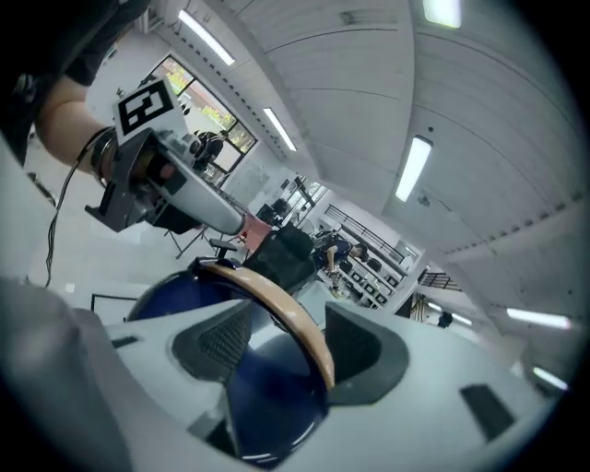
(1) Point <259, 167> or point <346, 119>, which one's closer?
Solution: point <346, 119>
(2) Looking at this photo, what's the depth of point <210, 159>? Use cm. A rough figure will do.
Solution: approximately 202 cm
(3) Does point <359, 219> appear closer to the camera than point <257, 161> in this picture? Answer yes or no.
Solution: no
